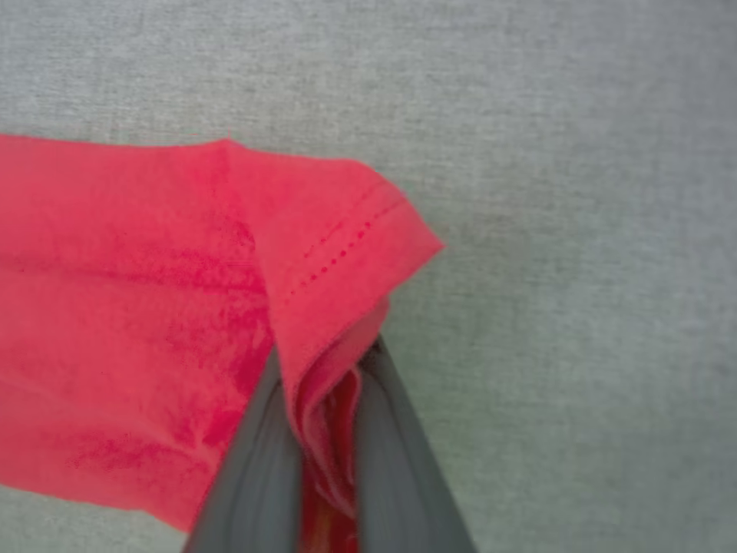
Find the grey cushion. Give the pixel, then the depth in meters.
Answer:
(603, 230), 0.125 meters

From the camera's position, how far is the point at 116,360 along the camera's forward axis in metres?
0.12

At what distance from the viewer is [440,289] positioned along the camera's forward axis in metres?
0.12

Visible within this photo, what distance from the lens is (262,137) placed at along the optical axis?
0.12m

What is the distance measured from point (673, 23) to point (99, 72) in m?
0.20

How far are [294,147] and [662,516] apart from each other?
0.17 meters

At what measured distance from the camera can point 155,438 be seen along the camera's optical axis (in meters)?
0.12

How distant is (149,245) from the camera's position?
11.8cm

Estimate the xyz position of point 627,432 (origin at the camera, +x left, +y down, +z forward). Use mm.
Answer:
(-81, 49, 125)

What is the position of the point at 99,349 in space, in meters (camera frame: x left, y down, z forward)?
(0.091, 0.025, 0.117)

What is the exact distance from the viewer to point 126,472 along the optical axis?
122 mm

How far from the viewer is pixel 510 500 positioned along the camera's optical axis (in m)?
0.13

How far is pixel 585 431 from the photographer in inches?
4.93

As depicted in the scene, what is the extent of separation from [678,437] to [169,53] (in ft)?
0.69

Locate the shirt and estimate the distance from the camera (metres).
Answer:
(64,307), 0.117 metres

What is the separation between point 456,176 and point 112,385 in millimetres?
134
